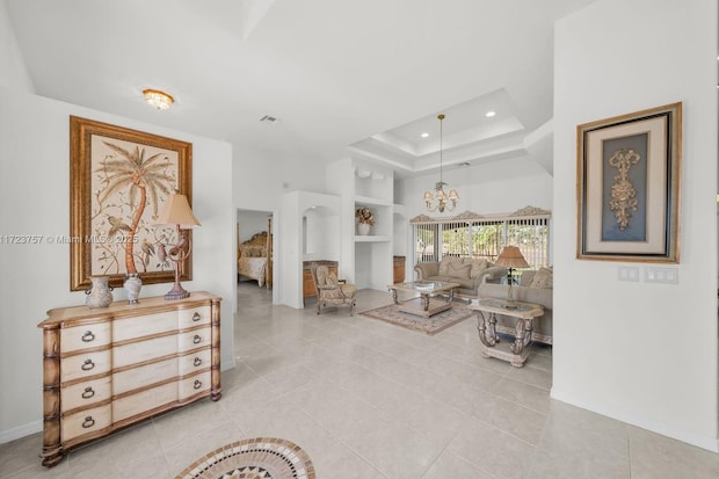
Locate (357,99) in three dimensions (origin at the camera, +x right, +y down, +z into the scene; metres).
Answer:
(-0.02, -2.00, 3.95)

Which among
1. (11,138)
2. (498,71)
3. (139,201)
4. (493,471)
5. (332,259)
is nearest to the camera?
(493,471)

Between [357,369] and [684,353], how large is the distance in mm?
2641

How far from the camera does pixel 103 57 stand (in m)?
3.05

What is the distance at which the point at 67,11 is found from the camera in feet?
8.01

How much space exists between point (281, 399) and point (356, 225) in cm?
543

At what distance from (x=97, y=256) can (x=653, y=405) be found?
4.53 m

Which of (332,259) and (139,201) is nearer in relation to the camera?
(139,201)

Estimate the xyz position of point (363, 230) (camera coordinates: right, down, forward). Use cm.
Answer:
(11, -25, 731)

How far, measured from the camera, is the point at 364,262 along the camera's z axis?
8201 millimetres

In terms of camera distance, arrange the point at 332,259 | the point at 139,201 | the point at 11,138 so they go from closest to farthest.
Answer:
the point at 11,138, the point at 139,201, the point at 332,259

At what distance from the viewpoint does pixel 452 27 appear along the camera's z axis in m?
2.57

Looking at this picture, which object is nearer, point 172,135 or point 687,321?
point 687,321

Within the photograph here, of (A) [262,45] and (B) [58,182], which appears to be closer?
(B) [58,182]

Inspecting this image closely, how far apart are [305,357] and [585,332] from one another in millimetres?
2843

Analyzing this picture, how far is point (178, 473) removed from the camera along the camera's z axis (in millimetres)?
1683

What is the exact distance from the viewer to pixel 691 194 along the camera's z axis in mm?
1905

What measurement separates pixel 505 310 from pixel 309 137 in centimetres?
450

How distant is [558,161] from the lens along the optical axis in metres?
2.46

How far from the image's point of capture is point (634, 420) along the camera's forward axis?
2.10m

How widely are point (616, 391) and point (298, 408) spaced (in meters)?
2.57

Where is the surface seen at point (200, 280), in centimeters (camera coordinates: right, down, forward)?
(-167, 43, 291)

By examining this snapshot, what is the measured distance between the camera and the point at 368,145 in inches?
253
